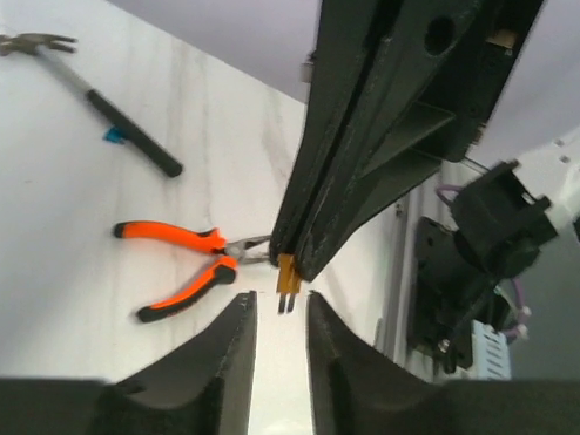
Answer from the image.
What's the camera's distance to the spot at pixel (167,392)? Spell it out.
seventy millimetres
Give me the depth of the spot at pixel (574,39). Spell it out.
six hundred twenty-one millimetres
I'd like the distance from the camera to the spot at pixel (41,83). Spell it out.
four hundred eighty-four millimetres
